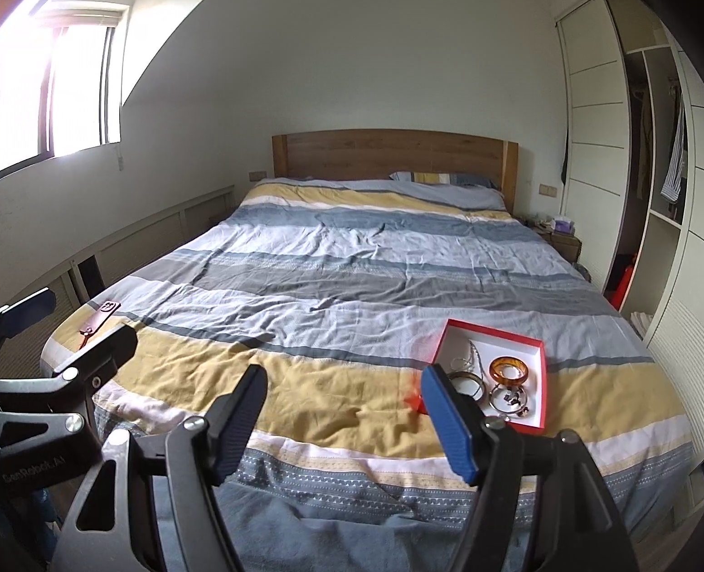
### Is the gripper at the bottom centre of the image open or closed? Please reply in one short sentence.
The gripper is open.

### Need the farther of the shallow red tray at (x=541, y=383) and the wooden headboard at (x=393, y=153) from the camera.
the wooden headboard

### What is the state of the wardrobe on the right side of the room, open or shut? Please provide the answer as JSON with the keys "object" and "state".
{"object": "wardrobe", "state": "open"}

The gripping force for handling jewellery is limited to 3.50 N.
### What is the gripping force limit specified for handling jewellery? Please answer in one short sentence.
The gripping force limit is 3.50 N.

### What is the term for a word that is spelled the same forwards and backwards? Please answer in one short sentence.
Such a word is called a palindrome.

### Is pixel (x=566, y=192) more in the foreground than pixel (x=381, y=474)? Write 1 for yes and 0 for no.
0

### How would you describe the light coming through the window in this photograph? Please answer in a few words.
Very bright and overexposed.

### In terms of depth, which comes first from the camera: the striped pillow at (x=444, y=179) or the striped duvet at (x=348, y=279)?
the striped duvet

